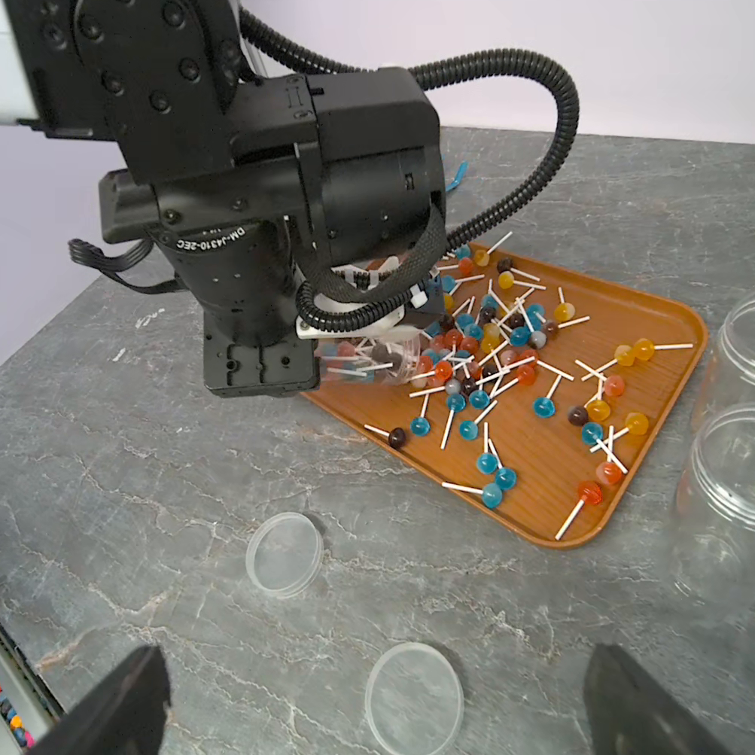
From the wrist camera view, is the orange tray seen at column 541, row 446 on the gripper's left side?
no
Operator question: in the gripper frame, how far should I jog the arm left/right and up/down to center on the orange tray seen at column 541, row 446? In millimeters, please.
right by 120, down by 108
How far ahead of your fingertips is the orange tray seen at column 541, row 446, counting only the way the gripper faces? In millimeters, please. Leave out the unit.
249
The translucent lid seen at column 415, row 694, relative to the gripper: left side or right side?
right
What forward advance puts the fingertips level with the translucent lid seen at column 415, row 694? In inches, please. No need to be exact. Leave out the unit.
5
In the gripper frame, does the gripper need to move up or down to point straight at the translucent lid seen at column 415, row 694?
down
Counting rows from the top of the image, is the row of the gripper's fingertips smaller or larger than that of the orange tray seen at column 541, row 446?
larger
